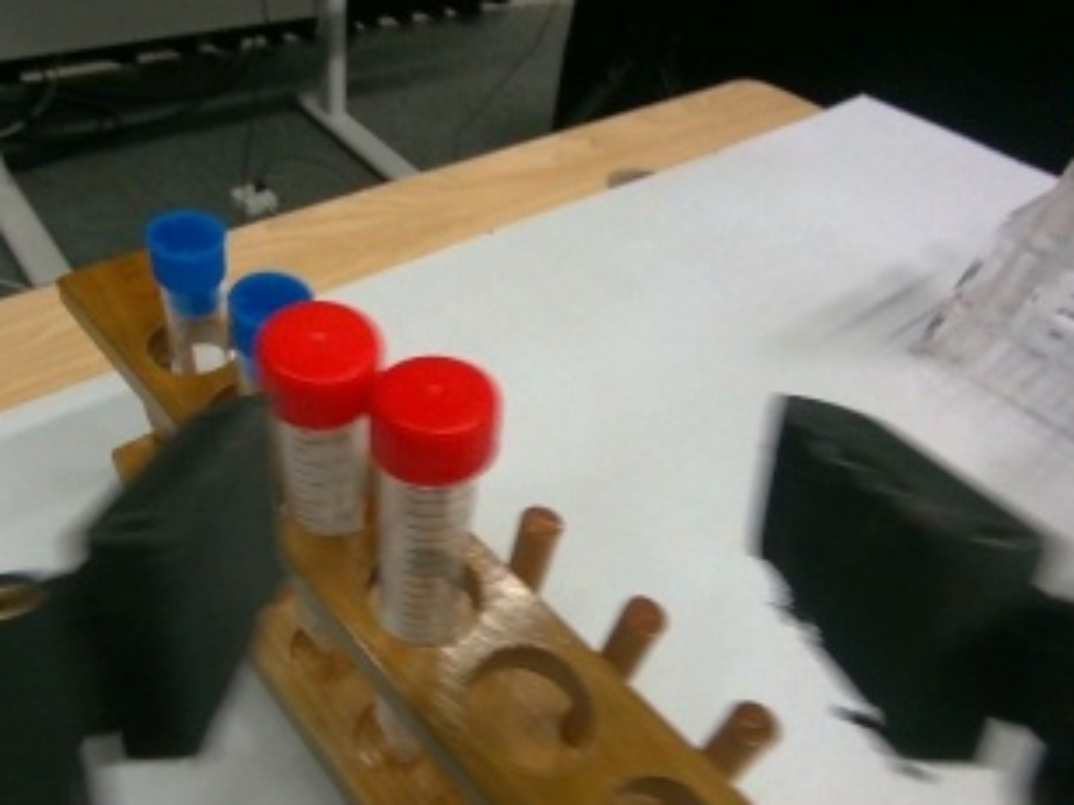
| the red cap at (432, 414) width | 2.0 centimeters |
